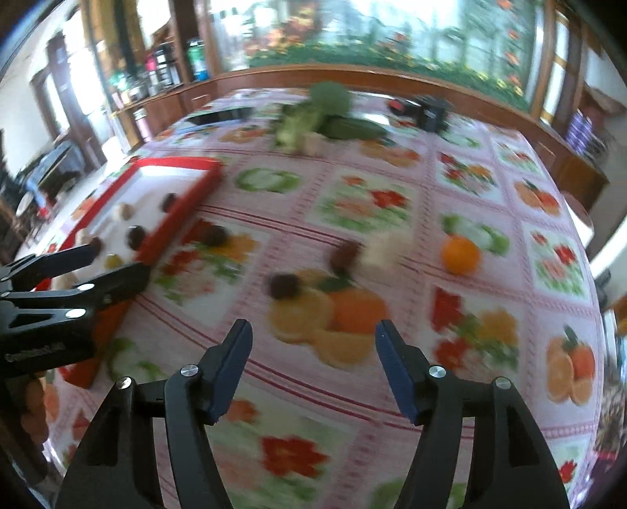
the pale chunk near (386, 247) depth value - 16.9 centimeters.
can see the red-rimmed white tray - Yes.
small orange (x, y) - (461, 255)
